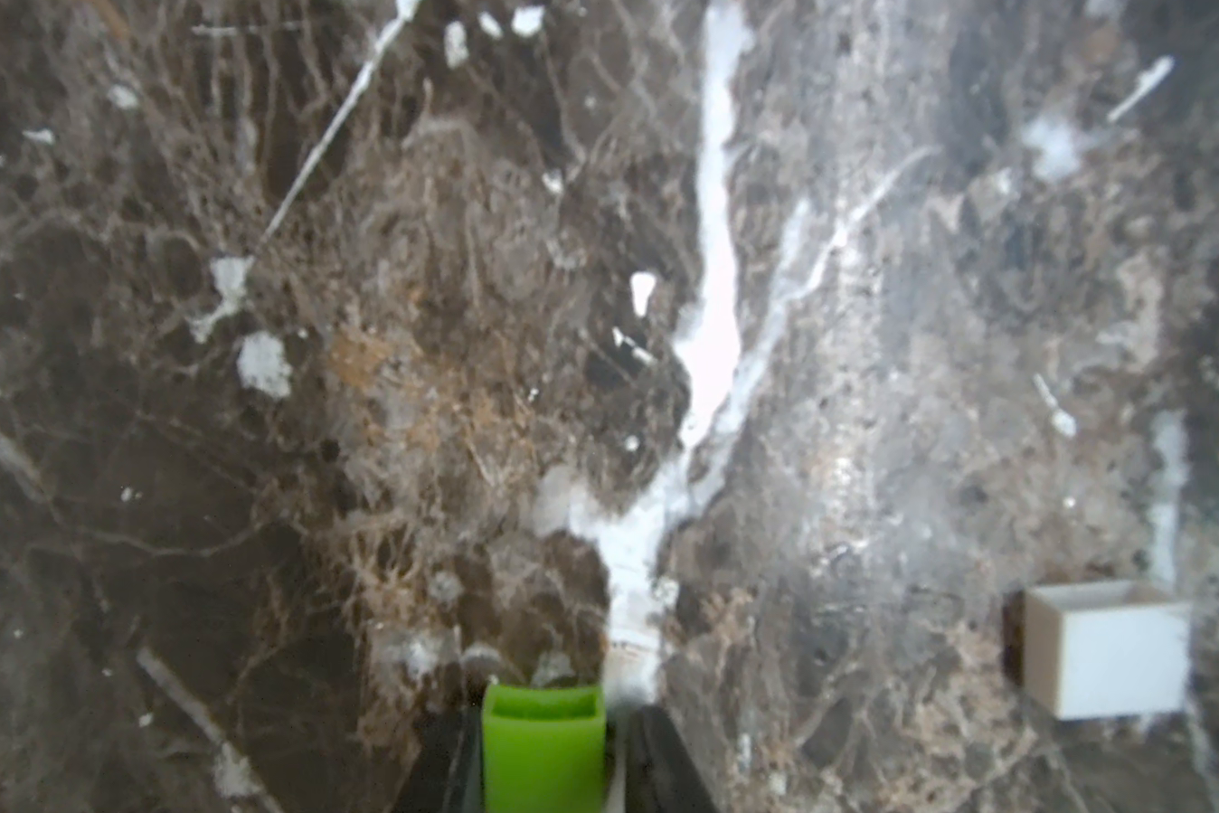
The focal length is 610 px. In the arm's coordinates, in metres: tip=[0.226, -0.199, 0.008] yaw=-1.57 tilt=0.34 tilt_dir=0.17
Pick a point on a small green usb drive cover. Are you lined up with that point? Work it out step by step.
Small green usb drive cover: at (543, 760)
Spot straight below the gripper: (550, 740)
Error right in the image ~ -0.001 m
Error up in the image ~ 0.000 m
Image right, in the arm's axes = (cos(yaw), sin(yaw)) = (cos(-1.57), sin(-1.57)) = (0.001, -1.000)
Image up, in the arm's axes = (-sin(yaw), cos(yaw)) = (1.000, 0.001)
Move = error right * image right + error up * image up = -0.001 * (0.001, -1.000) + 0.000 * (1.000, 0.001) = (0.000, 0.001) m
Target = tip + move = (0.226, -0.199) + (0.000, 0.001) = (0.226, -0.198) m
Length of the move = sqrt(0.000**2 + 0.001**2) = 0.001 m
Lined up (within 0.02 m)? 0.001 < 0.02, so yes
